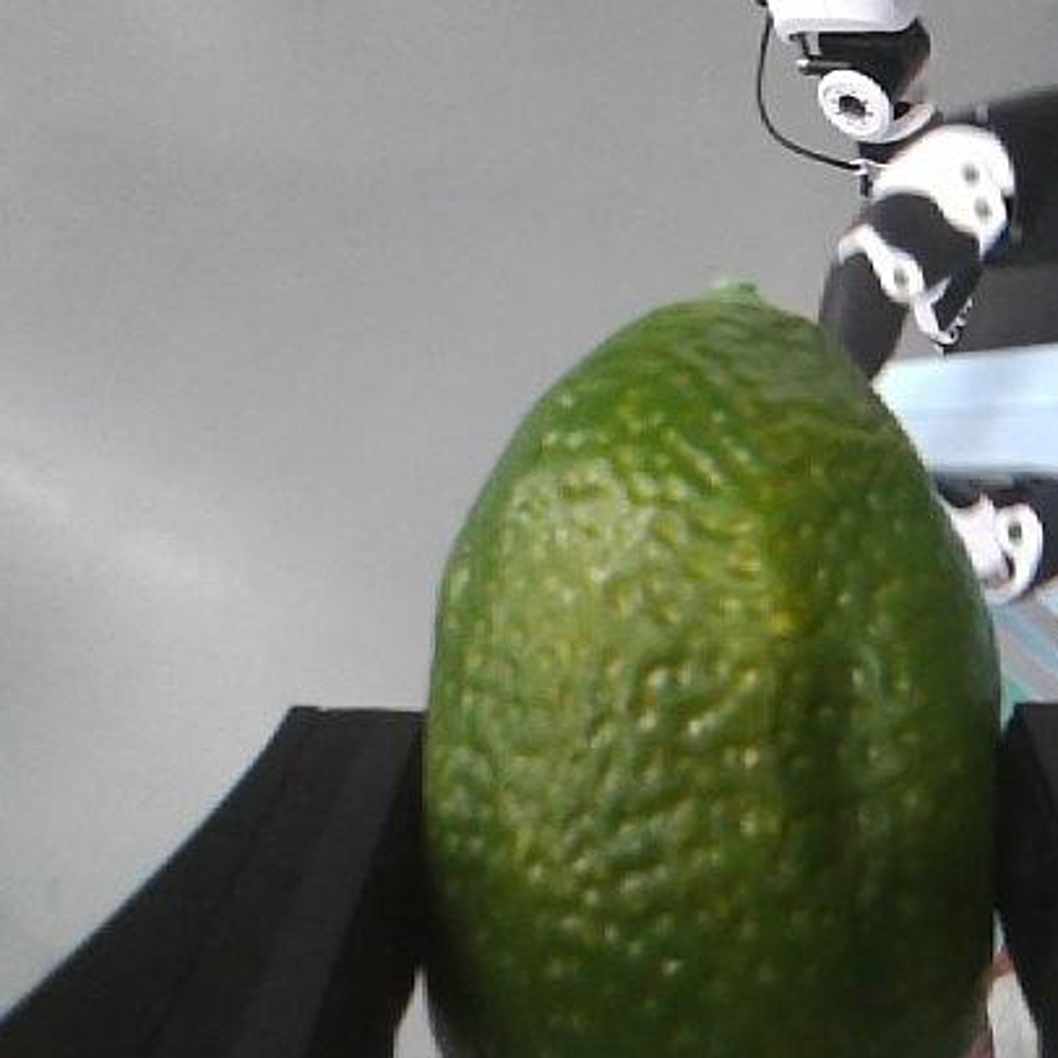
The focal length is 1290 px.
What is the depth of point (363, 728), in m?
0.116
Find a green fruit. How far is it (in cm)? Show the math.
Position in the image: (710, 738)
Edges: (431, 704), (996, 704)
Size in pixels = 996 - 431 = 565 px
Real size ≈ 5.1 cm
Distance = focal length * real size / size in pixels = 1290 * 5.1 / 565 = 11.6 cm
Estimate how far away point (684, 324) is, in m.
0.128
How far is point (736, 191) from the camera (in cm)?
175.8
